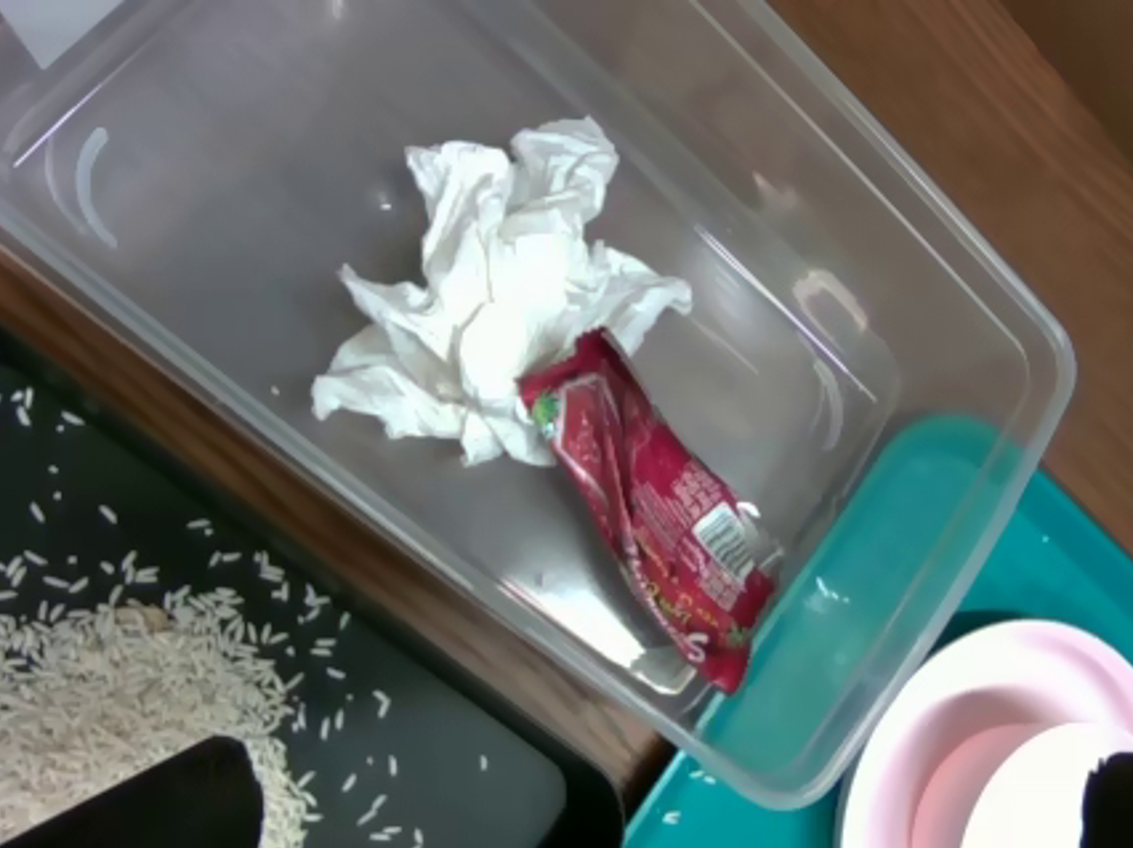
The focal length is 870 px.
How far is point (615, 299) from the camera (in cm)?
30.9
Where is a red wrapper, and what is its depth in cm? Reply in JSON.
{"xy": [660, 506], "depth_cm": 30.9}
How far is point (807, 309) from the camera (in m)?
0.366
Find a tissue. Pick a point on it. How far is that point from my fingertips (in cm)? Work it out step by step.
Where the fingertips would meet: pixel (667, 787), depth ≈ 9.5 cm
Tissue: pixel (498, 293), depth ≈ 27.3 cm
Forward = object depth − fingertip depth = 27.3 − 9.5 = 17.8 cm
Right of the fingertips ≈ -5.5 cm
Down from the fingertips ≈ -9.3 cm
Total distance = √(forward² + right² + down²) = √(17.8² + (-5.5)² + (-9.3)²) = 20.8 cm
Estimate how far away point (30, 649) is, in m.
0.266
